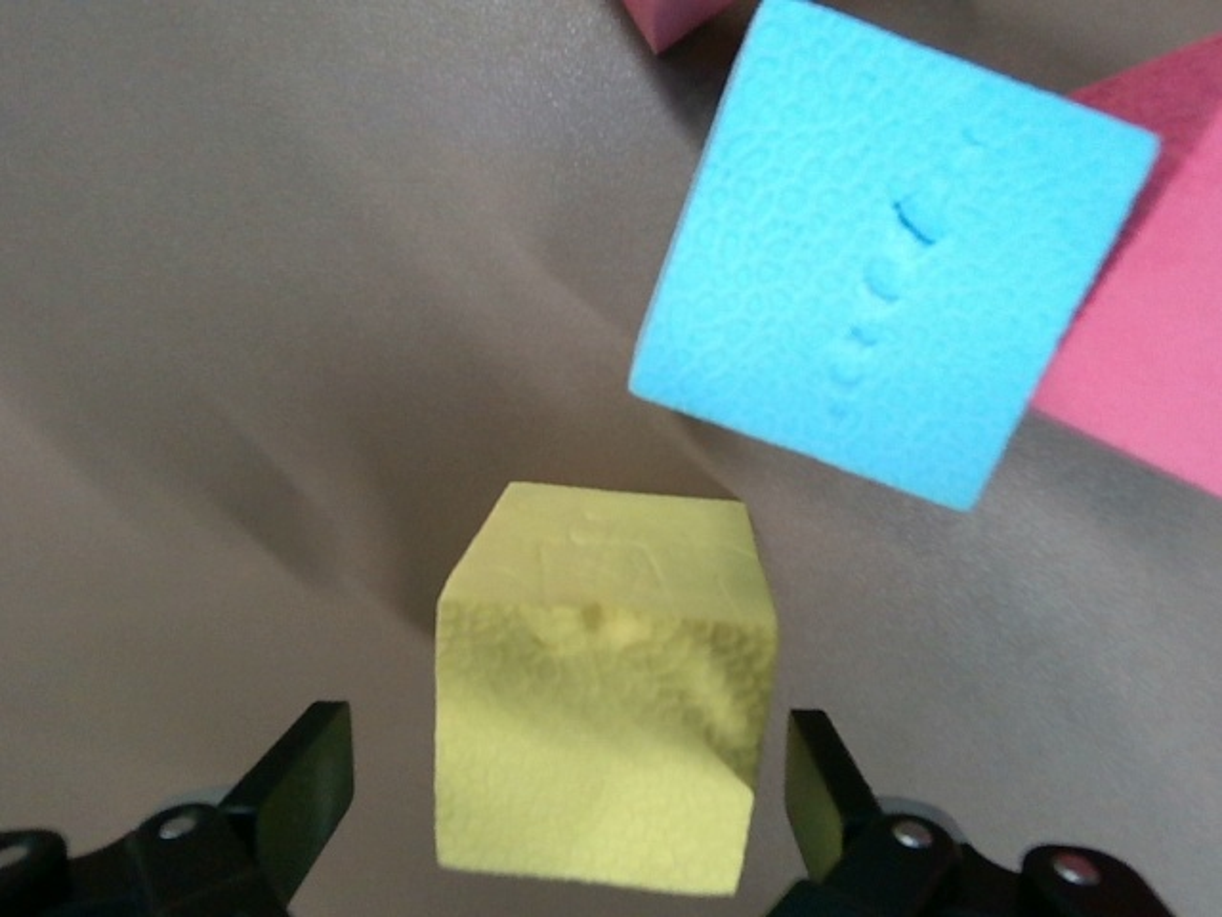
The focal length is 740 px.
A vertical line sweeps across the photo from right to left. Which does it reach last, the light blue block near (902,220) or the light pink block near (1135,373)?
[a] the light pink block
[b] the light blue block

[b] the light blue block

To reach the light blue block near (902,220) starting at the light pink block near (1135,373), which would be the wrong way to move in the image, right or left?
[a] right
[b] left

[a] right

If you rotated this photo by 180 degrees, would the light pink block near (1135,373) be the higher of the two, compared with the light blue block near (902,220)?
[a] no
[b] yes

[b] yes

